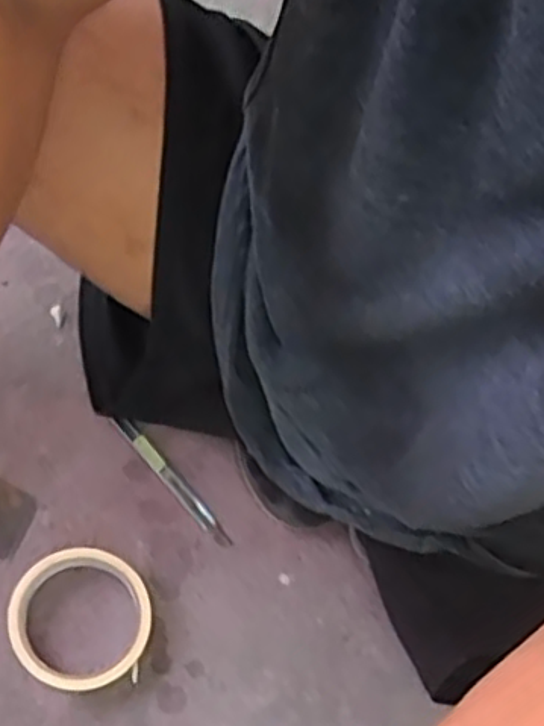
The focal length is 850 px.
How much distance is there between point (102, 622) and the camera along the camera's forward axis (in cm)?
55.8

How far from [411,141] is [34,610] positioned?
15.85 inches

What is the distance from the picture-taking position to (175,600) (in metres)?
0.574

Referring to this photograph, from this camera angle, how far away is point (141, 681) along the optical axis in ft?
1.792

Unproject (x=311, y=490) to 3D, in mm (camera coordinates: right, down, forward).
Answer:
(24, 82, 538)

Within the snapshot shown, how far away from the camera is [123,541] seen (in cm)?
58.4

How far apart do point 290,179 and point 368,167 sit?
0.215ft

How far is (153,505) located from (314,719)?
18.5 centimetres

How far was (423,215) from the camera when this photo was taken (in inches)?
13.39

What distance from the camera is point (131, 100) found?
0.462 m

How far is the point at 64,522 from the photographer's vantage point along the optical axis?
22.97 inches

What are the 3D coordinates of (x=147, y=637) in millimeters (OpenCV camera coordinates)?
(-83, 184, 548)

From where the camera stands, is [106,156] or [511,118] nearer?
[511,118]

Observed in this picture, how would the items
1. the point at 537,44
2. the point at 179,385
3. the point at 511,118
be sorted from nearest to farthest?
the point at 537,44
the point at 511,118
the point at 179,385

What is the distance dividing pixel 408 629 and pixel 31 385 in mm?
316

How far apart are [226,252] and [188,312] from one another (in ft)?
0.207

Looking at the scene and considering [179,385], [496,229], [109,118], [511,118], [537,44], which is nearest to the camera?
[537,44]

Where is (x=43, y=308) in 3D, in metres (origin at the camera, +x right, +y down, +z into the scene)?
(-0.175, -0.041, 0.640)

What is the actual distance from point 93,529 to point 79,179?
246mm

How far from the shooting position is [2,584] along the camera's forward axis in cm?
55.5

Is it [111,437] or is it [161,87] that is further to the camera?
[111,437]

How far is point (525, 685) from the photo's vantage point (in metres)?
0.322

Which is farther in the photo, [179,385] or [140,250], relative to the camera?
[179,385]
